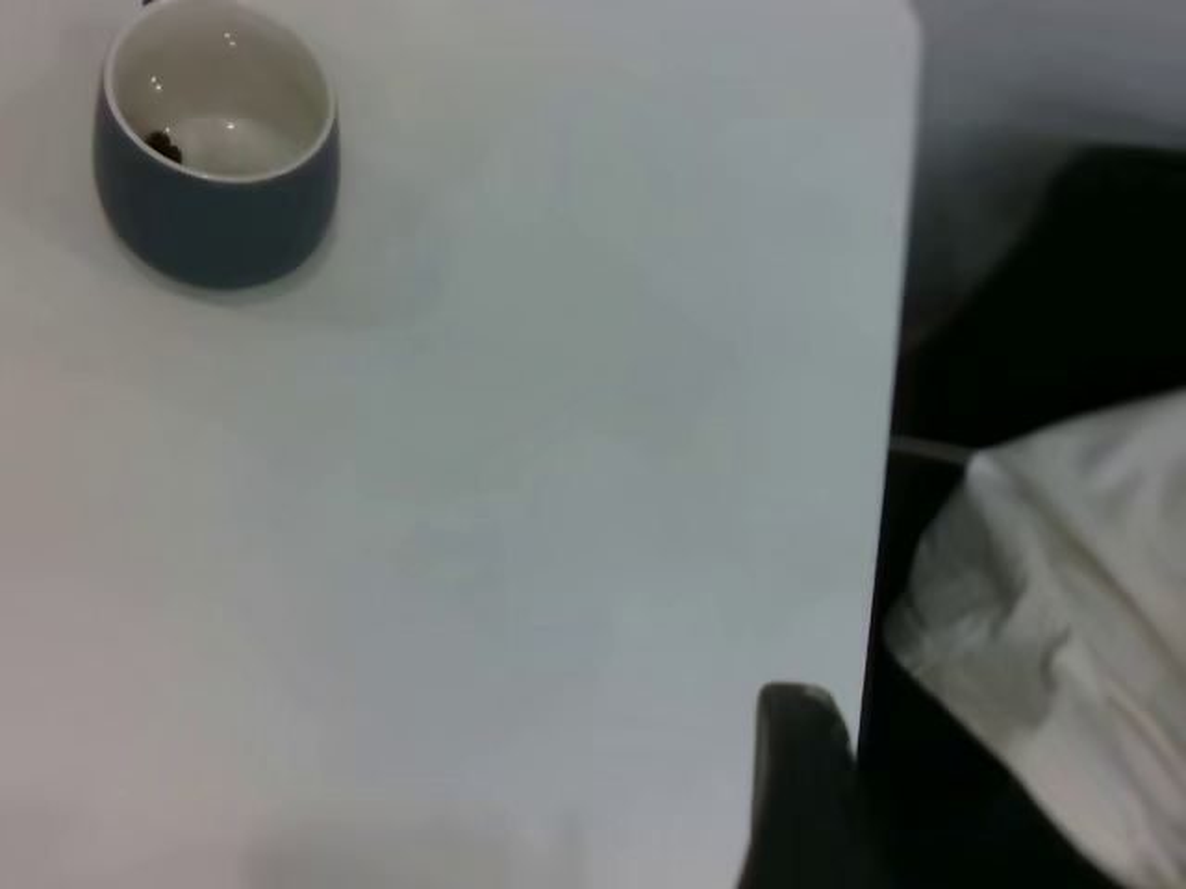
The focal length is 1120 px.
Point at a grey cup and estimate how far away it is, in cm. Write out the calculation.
Location: (225, 204)
Opposite edges: (95, 143), (338, 143)
Span in the image = 338 - 95 = 243 px
Real span: about 8.9 cm
Distance = focal length * real span / span in the image = 1120 * 8.9 / 243 = 41.0 cm
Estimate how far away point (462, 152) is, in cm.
53.2
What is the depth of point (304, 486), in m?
0.46
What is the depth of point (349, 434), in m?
0.47
